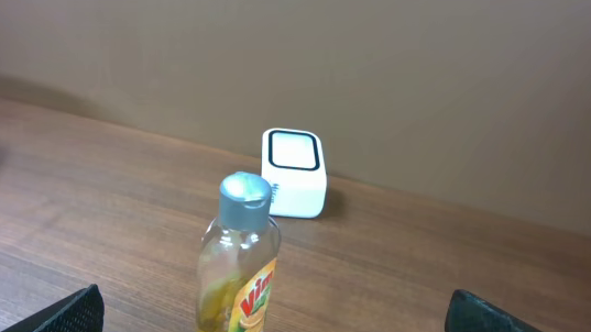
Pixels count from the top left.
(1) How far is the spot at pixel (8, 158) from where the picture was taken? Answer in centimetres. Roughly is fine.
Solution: Estimated at 52 cm.
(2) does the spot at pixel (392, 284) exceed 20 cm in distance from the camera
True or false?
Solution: True
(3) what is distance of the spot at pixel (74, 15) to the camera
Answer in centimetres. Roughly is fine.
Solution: 65 cm.
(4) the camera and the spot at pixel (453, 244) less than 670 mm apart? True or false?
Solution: True
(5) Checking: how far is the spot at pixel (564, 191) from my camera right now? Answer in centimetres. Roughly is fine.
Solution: Roughly 56 cm.
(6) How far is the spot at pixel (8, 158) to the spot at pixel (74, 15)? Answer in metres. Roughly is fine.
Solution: My estimate is 0.30 m.
